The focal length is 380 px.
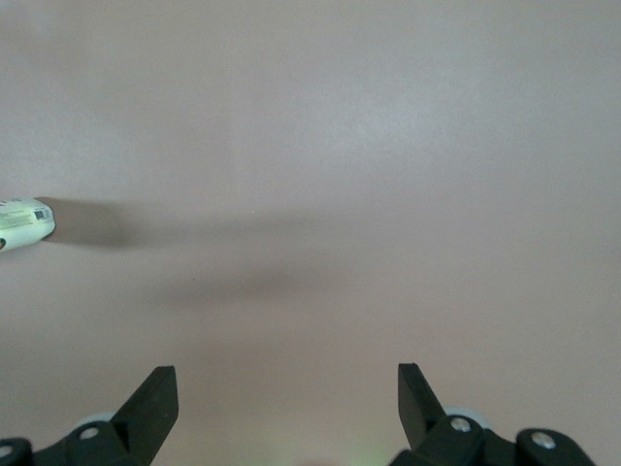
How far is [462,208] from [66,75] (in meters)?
0.651

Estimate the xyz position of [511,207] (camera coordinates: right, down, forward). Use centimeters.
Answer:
(31.6, -4.3, 59.2)

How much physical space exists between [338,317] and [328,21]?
462 millimetres

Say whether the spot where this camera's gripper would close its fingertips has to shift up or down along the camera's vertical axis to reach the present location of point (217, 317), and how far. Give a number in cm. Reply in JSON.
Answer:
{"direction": "down", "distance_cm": 8.3}

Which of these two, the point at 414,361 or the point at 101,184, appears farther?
the point at 414,361

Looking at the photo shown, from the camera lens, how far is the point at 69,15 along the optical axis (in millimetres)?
559

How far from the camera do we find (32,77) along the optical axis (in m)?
0.575

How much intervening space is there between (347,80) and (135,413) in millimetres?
544

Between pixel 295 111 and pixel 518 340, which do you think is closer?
pixel 295 111

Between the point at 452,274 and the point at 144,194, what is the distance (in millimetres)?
519

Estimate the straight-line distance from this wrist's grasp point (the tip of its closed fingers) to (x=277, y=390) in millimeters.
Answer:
546

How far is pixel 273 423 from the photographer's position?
67.5cm

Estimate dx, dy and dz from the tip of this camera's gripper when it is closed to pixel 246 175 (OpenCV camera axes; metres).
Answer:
(-0.093, -0.154, 0.431)

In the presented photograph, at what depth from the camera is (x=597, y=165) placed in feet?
1.893

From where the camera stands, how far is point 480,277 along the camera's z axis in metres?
0.614

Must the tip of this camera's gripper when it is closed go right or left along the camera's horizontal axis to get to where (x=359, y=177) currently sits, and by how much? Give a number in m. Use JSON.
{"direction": "right", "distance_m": 0.084}

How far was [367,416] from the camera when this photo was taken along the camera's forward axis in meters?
0.667

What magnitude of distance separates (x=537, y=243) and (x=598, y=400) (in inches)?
12.22

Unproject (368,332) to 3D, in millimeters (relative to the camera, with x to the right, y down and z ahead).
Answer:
(94, 166, 637)

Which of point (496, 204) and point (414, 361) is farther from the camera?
point (414, 361)

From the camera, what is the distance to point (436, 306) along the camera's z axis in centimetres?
62.6

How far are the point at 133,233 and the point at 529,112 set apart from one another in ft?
2.143

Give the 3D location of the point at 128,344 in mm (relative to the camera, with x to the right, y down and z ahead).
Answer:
(-323, 192, 653)

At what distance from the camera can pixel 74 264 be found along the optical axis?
62.9 cm

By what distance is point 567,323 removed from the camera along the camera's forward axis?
62.5 centimetres
